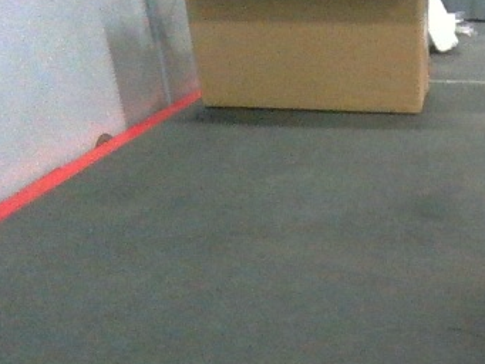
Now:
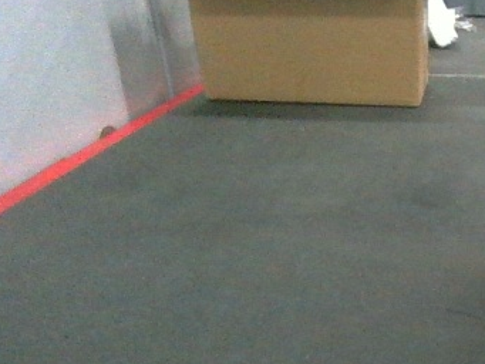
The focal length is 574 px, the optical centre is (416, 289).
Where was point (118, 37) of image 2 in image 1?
[115, 44]
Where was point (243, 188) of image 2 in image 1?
[241, 198]
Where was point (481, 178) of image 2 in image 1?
[483, 188]
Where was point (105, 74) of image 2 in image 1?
[102, 81]
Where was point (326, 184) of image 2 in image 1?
[325, 194]
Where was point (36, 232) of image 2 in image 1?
[28, 245]
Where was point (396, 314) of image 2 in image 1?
[396, 333]
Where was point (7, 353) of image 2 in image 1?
out of view
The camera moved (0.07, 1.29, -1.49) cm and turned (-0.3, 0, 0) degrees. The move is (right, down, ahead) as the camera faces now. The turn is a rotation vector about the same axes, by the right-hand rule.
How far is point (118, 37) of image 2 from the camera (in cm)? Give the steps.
Same point in image 1: (115, 44)
Lens distortion: small
Corrected for the turn = (115, 44) rotated by (0.3, 0, 0) degrees = (114, 40)
Disparity in x = 114 - 118 = -4 px, too small to triangulate
Estimated depth: about 104.6 cm
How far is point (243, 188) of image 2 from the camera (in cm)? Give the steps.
Same point in image 1: (241, 198)
Lens distortion: small
Corrected for the turn = (241, 198) rotated by (0.3, 0, 0) degrees = (241, 195)
Disparity in y = 195 - 188 = 7 px, too small to triangulate
Estimated depth: about 78.4 cm
